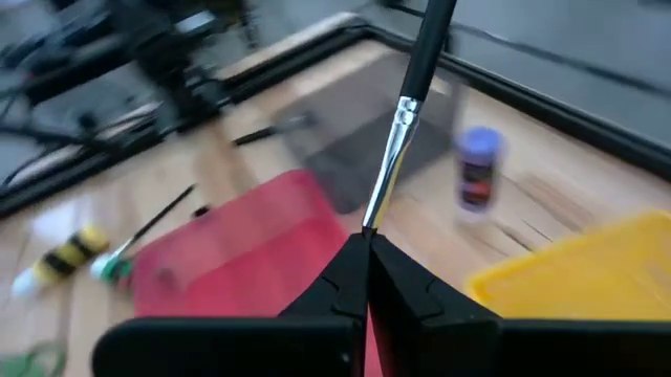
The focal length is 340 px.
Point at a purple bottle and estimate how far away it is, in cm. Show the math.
Location: (480, 140)
Edges: (459, 174), (497, 175)
Apparent size = sqrt((497 - 459)**2 + (175 - 174)**2) = 38 px
True size ~ 3.1 cm
Distance = focal length * true size / apparent size = 340 * 3.1 / 38 = 27.7 cm
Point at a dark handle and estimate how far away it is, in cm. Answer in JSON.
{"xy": [427, 47], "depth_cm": 10.2}
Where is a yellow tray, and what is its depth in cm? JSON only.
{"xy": [598, 278], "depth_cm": 26.2}
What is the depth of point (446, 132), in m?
0.379
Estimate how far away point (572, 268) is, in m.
0.259
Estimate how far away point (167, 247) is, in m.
0.336
